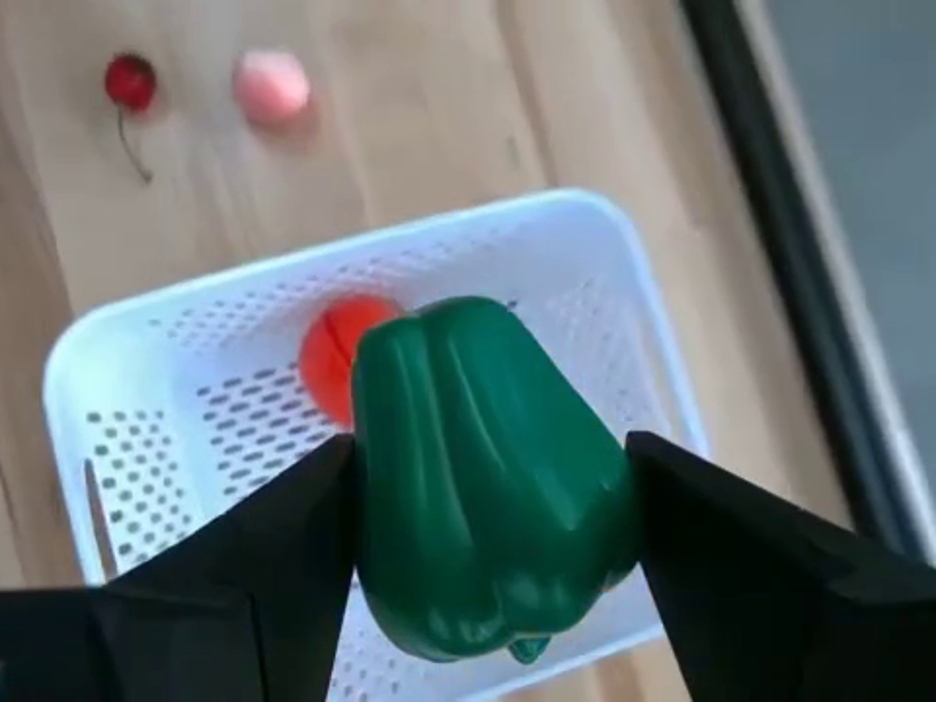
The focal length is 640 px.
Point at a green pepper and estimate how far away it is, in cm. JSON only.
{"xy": [500, 539], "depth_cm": 8.7}
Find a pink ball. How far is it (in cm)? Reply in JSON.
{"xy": [270, 78], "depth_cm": 26.7}
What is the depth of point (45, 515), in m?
0.263
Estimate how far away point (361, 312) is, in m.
0.242
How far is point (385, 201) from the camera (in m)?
0.294
